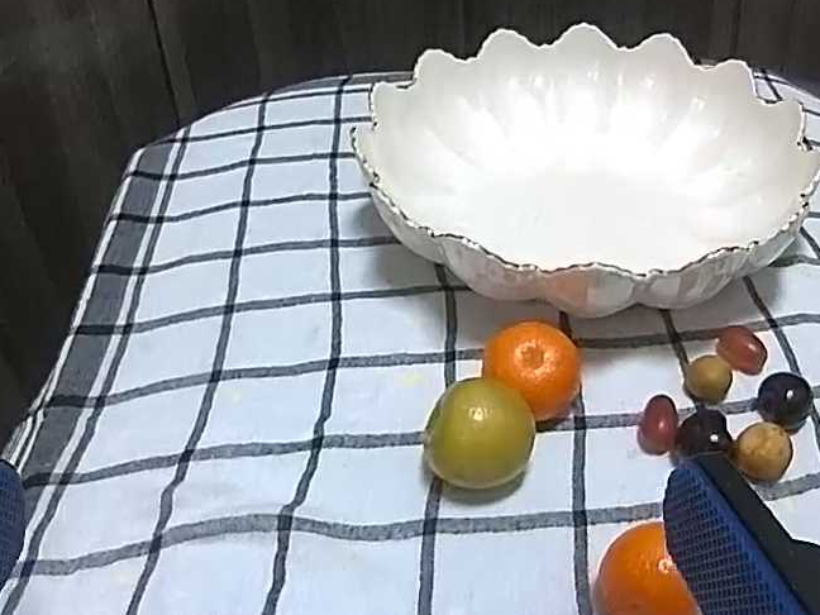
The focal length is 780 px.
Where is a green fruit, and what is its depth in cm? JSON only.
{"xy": [476, 435], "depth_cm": 30.3}
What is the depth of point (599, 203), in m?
0.481
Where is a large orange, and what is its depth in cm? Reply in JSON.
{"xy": [532, 356], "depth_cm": 34.4}
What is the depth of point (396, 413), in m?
0.368
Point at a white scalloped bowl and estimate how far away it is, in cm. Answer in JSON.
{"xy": [581, 172], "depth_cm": 51.5}
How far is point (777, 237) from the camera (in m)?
0.348
